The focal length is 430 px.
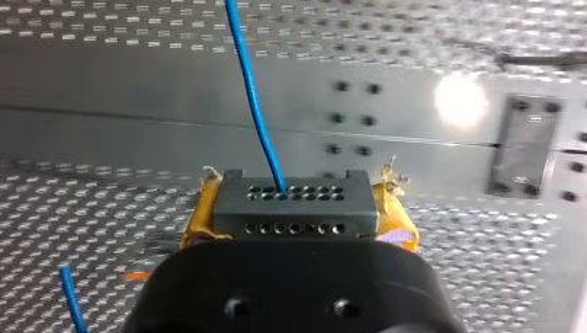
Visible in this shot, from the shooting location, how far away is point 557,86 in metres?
0.41

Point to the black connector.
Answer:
(289, 204)

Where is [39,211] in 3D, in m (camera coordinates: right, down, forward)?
(-0.260, 0.046, 0.447)

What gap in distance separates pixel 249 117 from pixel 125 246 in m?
0.19

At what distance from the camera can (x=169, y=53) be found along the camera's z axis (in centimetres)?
40.9

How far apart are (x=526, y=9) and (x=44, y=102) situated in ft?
1.50

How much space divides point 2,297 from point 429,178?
47.2 centimetres

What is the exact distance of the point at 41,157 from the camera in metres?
0.43

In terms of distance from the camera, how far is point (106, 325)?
1.568ft

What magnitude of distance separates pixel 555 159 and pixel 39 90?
50.4cm

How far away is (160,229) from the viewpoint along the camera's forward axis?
451mm

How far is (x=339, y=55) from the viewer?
16.03 inches

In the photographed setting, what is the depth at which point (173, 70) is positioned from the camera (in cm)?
41.2

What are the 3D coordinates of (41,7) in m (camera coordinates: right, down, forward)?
(-0.231, -0.145, 0.400)

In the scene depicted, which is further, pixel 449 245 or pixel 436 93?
pixel 449 245

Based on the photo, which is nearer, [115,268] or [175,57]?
[175,57]

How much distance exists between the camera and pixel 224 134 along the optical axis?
426 millimetres
